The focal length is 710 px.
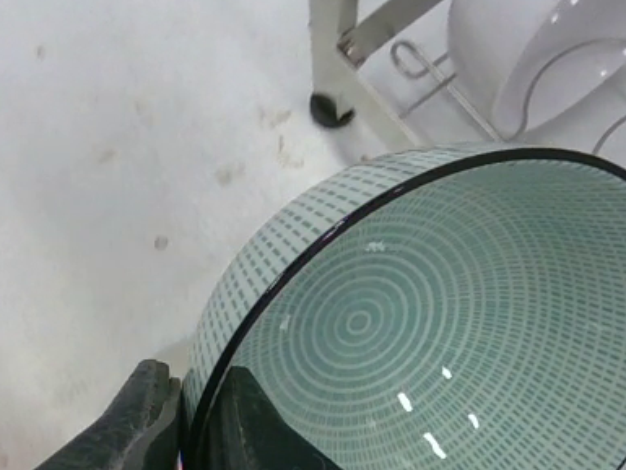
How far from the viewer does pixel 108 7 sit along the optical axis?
1.295 ft

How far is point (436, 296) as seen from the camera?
17.7cm

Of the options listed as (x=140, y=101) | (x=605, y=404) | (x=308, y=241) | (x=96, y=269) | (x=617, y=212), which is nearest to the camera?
(x=308, y=241)

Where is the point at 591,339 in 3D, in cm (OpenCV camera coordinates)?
(6.4, 2.5, 17.4)

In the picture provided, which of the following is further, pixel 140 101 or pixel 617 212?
pixel 140 101

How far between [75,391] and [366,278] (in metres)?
0.213

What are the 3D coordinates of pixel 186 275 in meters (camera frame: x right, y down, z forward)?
(-0.063, 0.020, 0.345)

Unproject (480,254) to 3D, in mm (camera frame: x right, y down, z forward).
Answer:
(38, 5, 170)

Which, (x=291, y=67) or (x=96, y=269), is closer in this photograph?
(x=96, y=269)

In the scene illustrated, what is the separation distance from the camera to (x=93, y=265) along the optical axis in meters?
0.347

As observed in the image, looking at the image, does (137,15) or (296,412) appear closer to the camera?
(296,412)

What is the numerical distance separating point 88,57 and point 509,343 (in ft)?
0.965

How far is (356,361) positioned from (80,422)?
19.3 cm

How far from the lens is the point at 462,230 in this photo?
0.164 meters

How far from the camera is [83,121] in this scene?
1.223 ft

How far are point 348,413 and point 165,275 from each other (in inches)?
7.38

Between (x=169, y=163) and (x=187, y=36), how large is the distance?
0.244ft

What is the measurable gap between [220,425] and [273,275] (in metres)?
0.025

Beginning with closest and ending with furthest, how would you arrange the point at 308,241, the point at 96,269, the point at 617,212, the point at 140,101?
1. the point at 308,241
2. the point at 617,212
3. the point at 96,269
4. the point at 140,101

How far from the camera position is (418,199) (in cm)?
15.5

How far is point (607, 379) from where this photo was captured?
0.173 meters

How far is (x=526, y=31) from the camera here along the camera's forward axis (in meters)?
0.248

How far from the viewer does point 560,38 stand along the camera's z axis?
26.8cm
